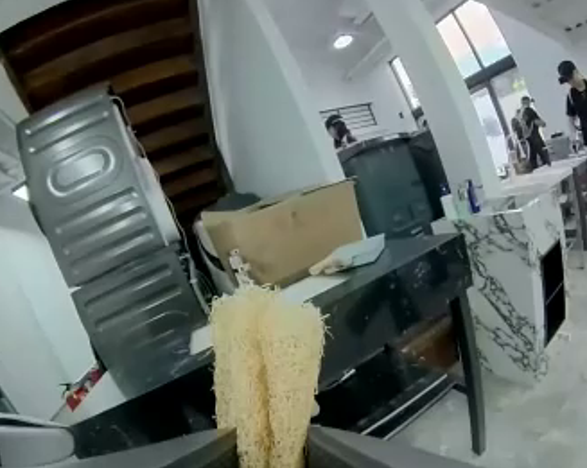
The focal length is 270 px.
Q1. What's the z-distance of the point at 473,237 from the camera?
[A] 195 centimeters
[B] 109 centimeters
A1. [B] 109 centimeters

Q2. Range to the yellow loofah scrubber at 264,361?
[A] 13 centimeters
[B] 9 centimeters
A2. [B] 9 centimeters

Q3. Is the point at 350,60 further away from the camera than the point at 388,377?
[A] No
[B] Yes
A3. [B] Yes

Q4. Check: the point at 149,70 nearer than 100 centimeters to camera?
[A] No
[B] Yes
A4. [A] No

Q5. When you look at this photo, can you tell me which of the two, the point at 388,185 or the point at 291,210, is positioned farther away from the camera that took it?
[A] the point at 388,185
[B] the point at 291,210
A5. [A] the point at 388,185

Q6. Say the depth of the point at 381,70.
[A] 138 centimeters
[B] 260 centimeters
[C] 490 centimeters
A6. [C] 490 centimeters

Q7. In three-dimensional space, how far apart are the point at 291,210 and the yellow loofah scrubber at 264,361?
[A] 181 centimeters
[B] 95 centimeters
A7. [B] 95 centimeters

